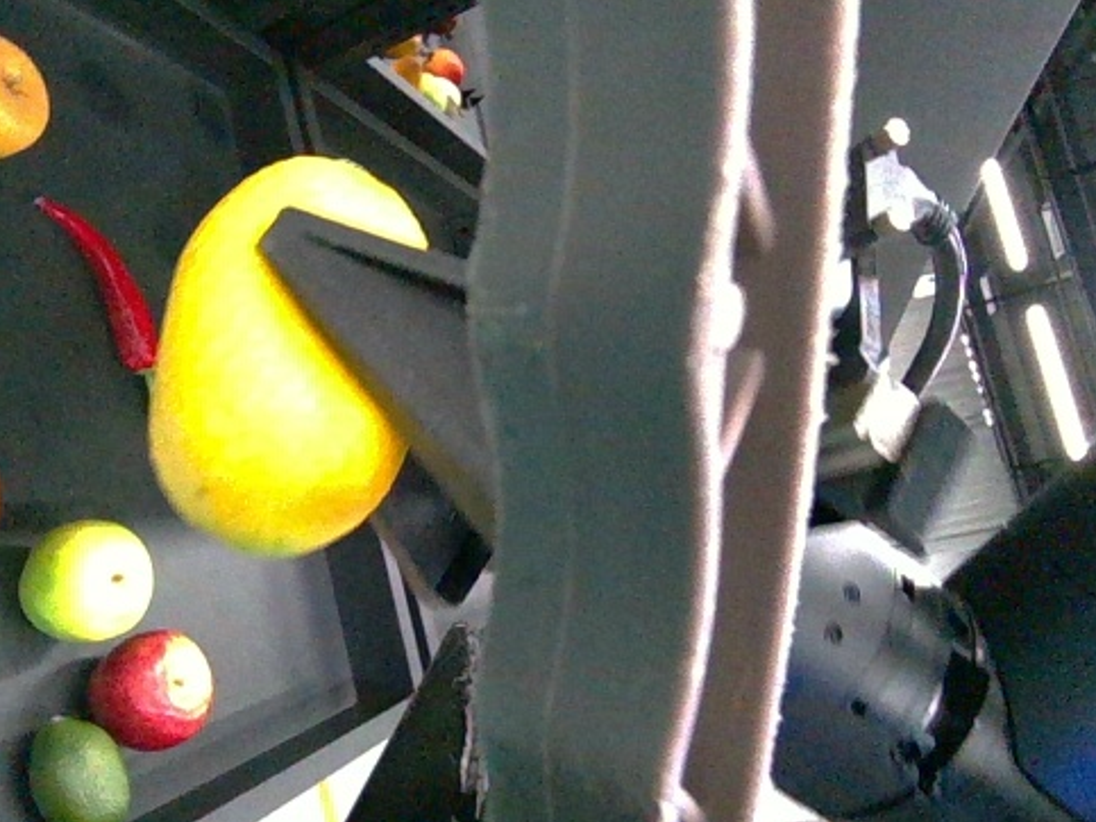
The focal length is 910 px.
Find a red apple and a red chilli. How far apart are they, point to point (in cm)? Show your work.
Red apple: pixel (153, 689), depth ≈ 58.5 cm
Red chilli: pixel (128, 314), depth ≈ 69.7 cm
Offset across the image ≈ 26.7 cm
Depth offset = 69.7 - 58.5 = 11.2 cm
Straight-line distance = sqrt(offset across the image^2 + depth offset^2) = sqrt(26.7^2 + 11.2^2) = 29.0 cm
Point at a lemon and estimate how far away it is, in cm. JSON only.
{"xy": [275, 455], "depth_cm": 14.3}
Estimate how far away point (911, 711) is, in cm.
17.5
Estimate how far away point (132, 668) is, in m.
0.587
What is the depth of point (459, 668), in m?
0.089
